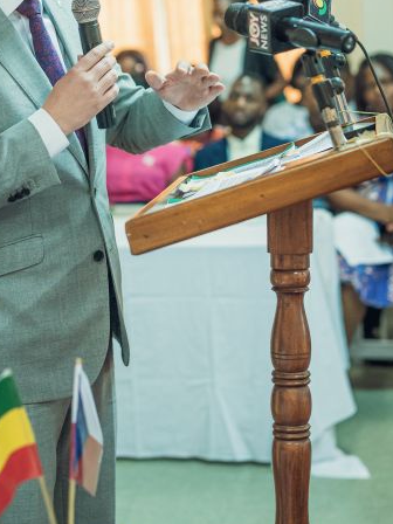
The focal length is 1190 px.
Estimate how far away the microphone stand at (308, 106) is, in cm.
171.5
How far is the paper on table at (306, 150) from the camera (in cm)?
186.8
